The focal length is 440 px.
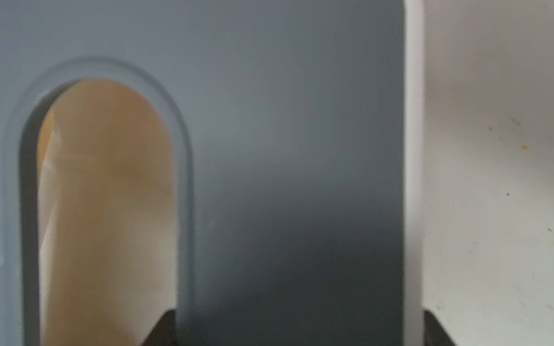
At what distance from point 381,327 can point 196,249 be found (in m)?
0.033

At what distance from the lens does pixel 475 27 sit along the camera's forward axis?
0.213 m

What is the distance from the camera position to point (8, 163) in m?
0.081

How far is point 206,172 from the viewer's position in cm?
7.6

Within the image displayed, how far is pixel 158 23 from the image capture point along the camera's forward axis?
0.074 m

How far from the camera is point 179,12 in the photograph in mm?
73

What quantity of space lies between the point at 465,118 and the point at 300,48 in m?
0.170

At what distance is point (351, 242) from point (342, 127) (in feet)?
0.058

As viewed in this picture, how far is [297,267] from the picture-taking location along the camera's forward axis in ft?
0.251

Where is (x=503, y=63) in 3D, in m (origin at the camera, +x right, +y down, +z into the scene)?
(0.116, -0.052, 0.214)

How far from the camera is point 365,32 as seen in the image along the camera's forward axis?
7.0 centimetres

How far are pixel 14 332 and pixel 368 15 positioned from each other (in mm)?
80

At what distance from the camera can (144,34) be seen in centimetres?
7.4

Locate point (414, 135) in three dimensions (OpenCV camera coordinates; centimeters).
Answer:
(2.3, -0.6, 7.2)

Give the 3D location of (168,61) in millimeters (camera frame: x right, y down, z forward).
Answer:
(-19, -18, 75)

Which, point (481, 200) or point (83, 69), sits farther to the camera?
point (481, 200)

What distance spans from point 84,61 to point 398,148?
0.183 feet

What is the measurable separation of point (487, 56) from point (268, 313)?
190mm

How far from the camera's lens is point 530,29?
0.213 m
